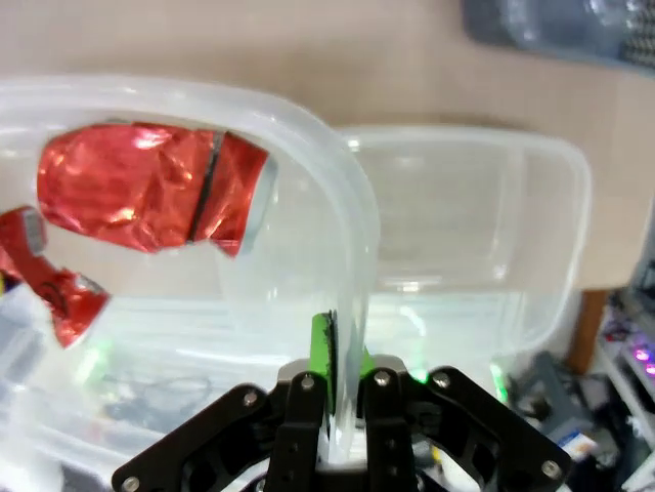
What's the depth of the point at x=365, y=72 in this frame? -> Depth: 32.2 centimetres.
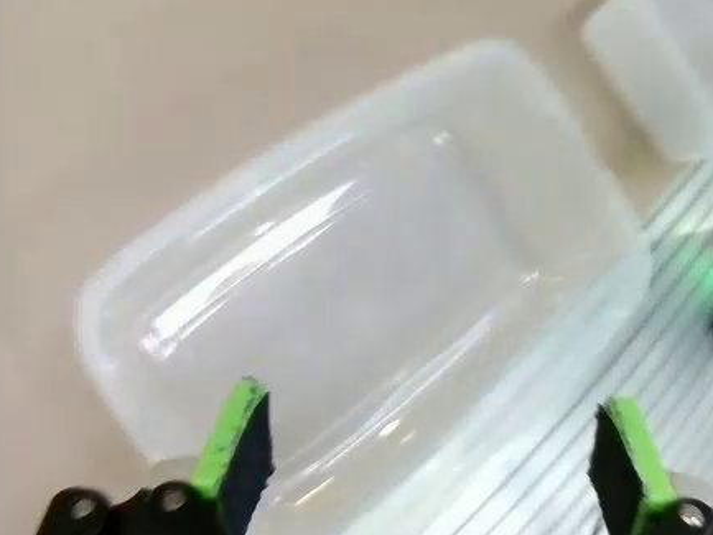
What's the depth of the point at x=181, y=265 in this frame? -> Depth: 38.3 centimetres.
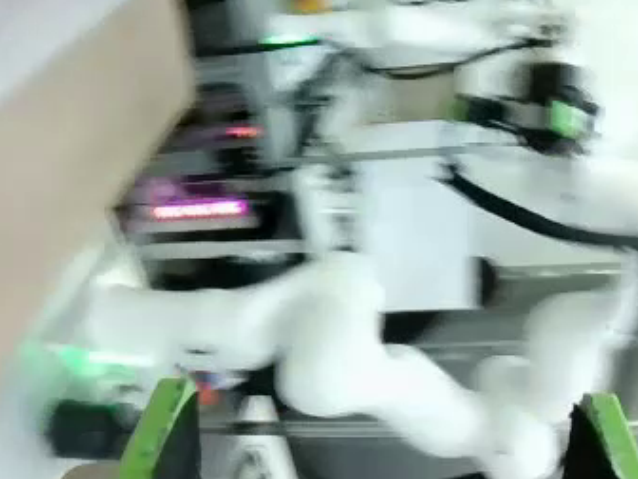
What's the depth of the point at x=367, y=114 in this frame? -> Depth: 211.6 centimetres.
